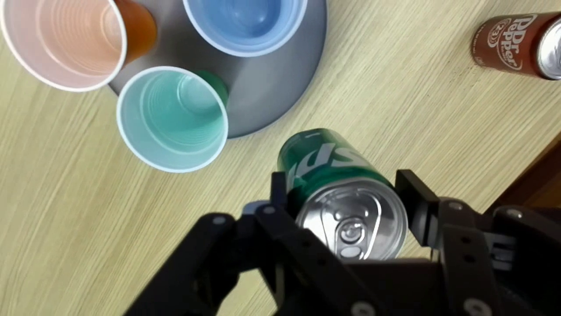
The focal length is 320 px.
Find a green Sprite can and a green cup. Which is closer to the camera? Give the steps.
Green Sprite can: at (326, 164), depth ≈ 16.4 cm
Green cup: at (173, 118), depth ≈ 33.0 cm
Comparison: 16.4 < 33.0
Answer: green Sprite can
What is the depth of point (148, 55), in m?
0.367
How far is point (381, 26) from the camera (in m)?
0.359
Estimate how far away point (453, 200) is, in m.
0.128
